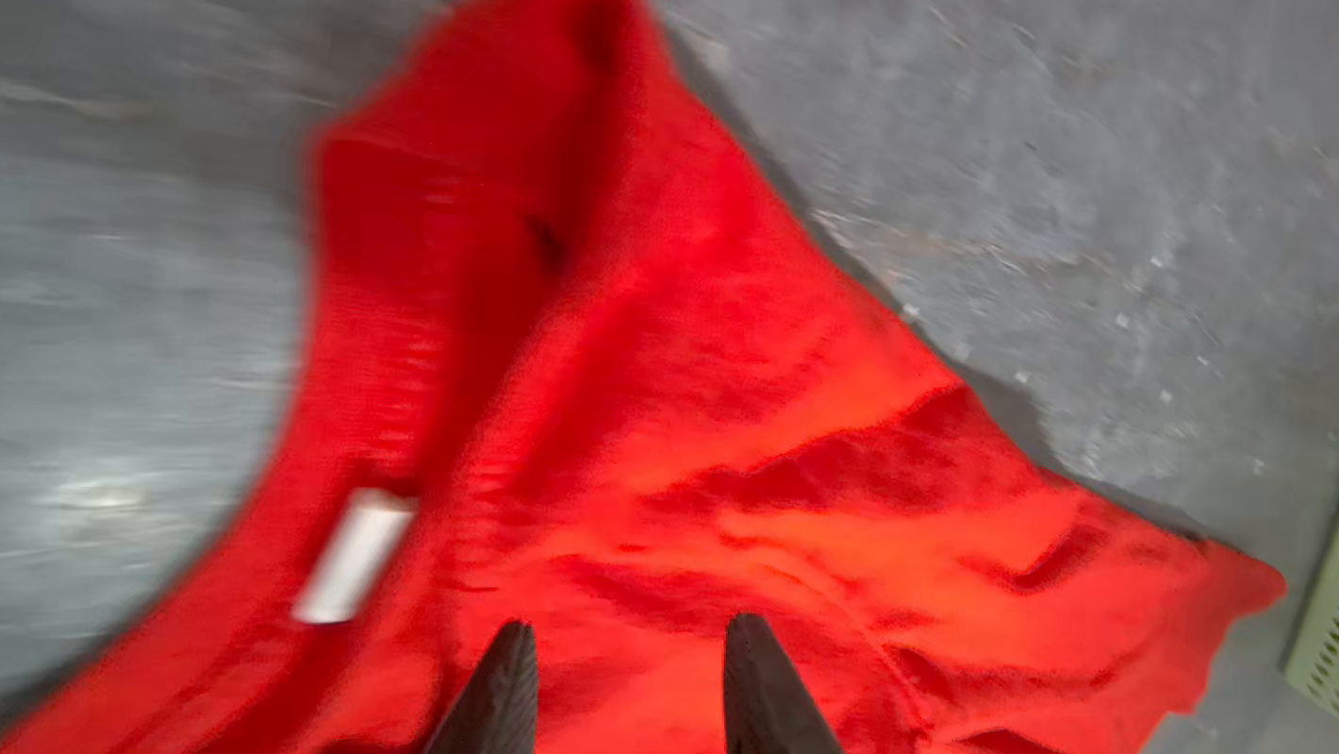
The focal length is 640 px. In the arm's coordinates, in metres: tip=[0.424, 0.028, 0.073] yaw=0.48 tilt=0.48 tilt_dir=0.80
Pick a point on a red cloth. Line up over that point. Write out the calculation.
Red cloth: at (680, 439)
Going straight down, the gripper lands at: (519, 480)
Error right in the image ≈ 0.037 m
Error up in the image ≈ 0.002 m
Image right, in the arm's axes = (cos(yaw), sin(yaw)) = (cos(0.48), sin(0.48)) = (0.887, 0.462)
Image up, in the arm's axes = (-sin(yaw), cos(yaw)) = (-0.462, 0.887)
Move = error right * image right + error up * image up = 0.037 * (0.887, 0.462) + 0.002 * (-0.462, 0.887) = (0.032, 0.019) m
Goal = tip + move = (0.424, 0.028) + (0.032, 0.019) = (0.456, 0.047) m
Distance to move = sqrt(0.032^2 + 0.019^2) = 0.037 m
Lined up before moving (within 0.02 m)? 0.037 >= 0.02, so no
